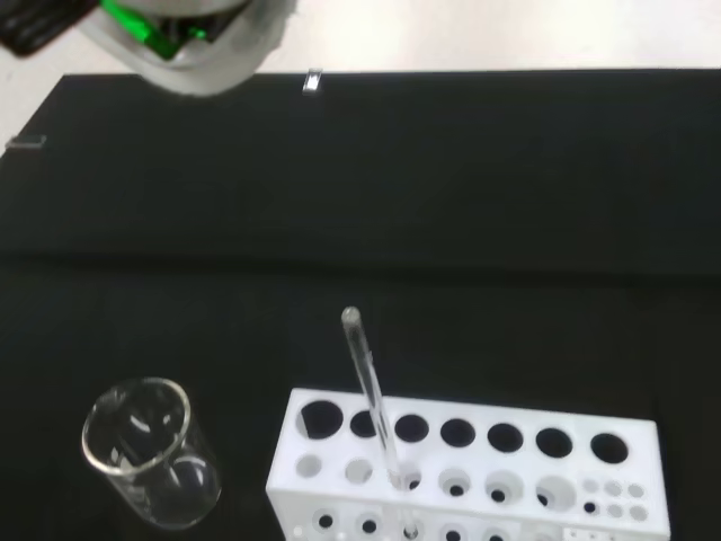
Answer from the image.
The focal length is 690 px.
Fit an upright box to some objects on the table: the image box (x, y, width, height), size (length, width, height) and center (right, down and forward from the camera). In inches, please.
- clear glass beaker: [81, 378, 140, 152], [2.8, 2.6, 3.8], [-5.5, 5.0, 18.6] in

